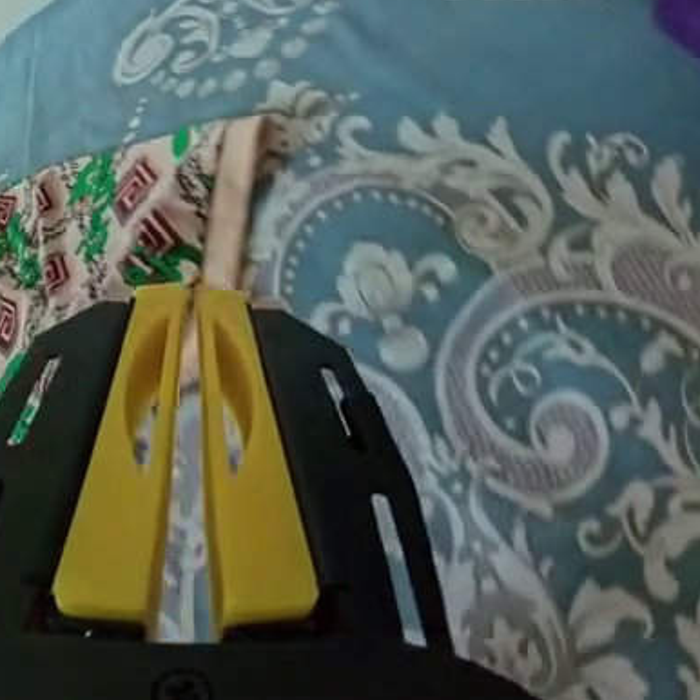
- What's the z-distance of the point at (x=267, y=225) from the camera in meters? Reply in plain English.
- I'd say 0.243 m.
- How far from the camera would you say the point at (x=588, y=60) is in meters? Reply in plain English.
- Approximately 0.222 m.
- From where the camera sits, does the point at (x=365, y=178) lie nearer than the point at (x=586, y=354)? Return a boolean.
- false
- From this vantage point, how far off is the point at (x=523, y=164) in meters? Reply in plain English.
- Looks like 0.214 m.
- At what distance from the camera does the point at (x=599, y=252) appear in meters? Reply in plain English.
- It's about 0.189 m away.
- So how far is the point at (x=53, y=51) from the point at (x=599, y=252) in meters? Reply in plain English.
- My estimate is 0.574 m.
